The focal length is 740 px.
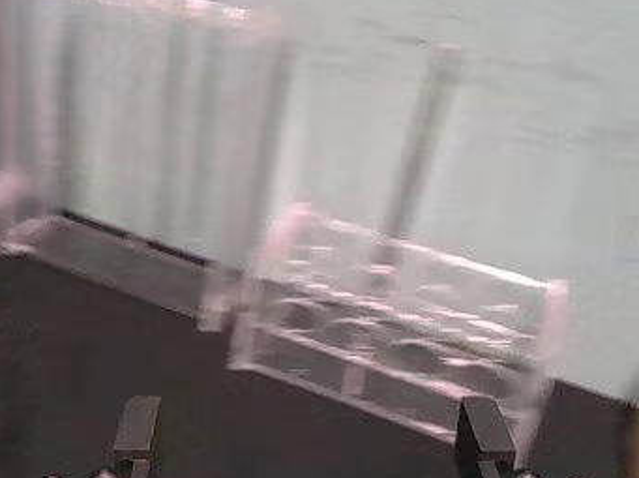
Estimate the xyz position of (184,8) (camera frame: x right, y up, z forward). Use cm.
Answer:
(-7.2, 12.2, 38.0)

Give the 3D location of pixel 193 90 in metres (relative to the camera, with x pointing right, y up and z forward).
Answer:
(-0.078, 0.093, 0.452)

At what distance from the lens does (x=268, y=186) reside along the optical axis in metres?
0.47

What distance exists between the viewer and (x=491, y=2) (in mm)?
382

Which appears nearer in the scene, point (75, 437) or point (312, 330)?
point (75, 437)

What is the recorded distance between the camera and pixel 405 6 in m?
0.40

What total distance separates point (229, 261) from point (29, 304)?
0.12 metres

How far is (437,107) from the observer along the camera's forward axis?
0.41 metres

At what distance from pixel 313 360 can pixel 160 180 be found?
165mm

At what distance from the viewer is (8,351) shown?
38.8 cm

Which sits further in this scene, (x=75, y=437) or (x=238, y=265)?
(x=238, y=265)

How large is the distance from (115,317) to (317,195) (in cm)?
14.3

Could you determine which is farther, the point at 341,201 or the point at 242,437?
the point at 341,201

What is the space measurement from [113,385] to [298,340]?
0.11 meters

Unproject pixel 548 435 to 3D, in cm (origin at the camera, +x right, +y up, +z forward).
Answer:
(12.3, -10.6, 41.6)

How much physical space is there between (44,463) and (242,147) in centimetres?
19.9

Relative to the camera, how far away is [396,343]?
43.7 centimetres

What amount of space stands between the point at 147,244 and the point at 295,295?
0.12m

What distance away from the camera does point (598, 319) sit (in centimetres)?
43.6

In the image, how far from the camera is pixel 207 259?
19.94 inches

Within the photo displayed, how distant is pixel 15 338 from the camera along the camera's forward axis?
0.40 m
